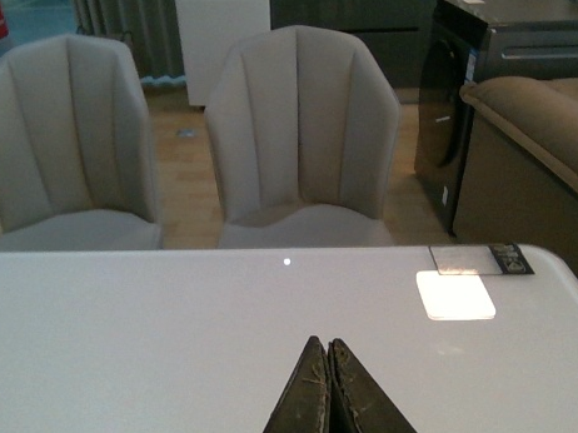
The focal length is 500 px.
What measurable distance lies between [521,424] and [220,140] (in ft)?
2.798

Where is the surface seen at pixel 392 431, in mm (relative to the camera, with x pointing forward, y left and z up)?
(72, -15, -32)

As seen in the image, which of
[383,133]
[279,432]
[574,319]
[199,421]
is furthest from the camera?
[383,133]

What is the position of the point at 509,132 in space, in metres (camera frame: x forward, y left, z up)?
(1.479, -0.649, 0.247)

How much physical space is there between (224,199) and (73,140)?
1.329 feet

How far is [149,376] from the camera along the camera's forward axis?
0.550 metres

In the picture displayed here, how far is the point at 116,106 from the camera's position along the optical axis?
117.6 cm

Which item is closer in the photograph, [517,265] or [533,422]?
[533,422]

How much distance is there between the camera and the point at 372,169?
1190mm

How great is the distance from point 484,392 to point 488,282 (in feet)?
0.666

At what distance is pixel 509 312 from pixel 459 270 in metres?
0.097

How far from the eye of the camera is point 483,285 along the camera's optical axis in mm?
689

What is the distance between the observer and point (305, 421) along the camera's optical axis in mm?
74

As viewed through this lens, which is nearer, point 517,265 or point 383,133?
point 517,265

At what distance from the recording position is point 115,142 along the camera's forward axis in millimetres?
1219

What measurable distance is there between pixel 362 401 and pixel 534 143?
57.41 inches

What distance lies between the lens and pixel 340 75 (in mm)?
1141

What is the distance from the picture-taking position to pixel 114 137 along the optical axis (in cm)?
121.1

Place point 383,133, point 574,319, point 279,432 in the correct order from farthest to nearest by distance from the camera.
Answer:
point 383,133 > point 574,319 > point 279,432

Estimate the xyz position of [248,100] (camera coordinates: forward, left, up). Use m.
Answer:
(1.157, 0.093, 0.264)

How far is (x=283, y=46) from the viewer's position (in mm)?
1138

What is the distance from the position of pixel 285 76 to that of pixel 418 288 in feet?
2.137

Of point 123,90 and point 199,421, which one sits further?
point 123,90
